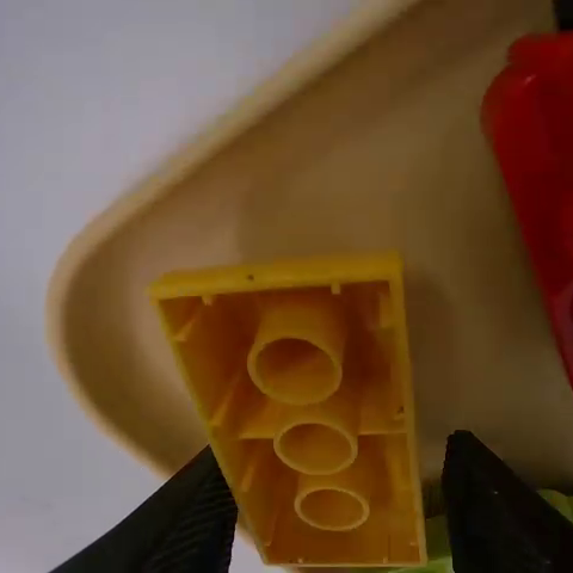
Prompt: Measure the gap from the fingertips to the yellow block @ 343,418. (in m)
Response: 0.031 m

